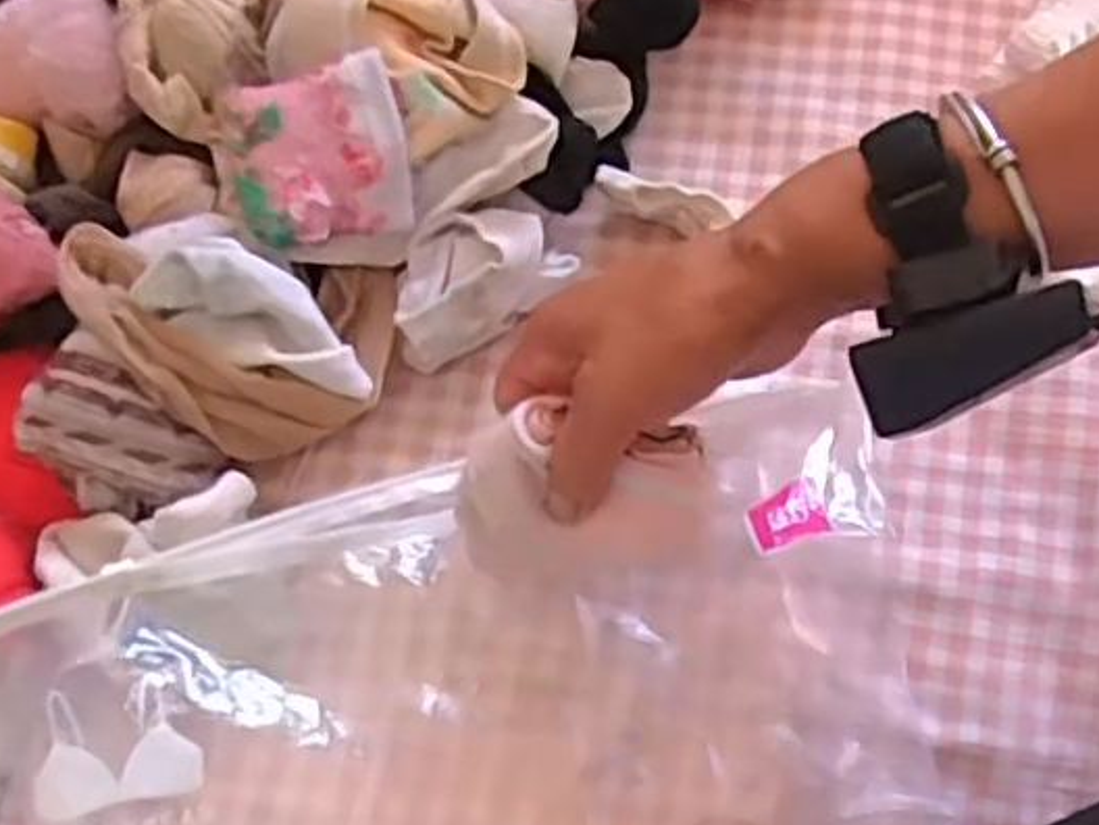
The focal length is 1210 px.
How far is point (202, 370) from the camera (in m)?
0.45
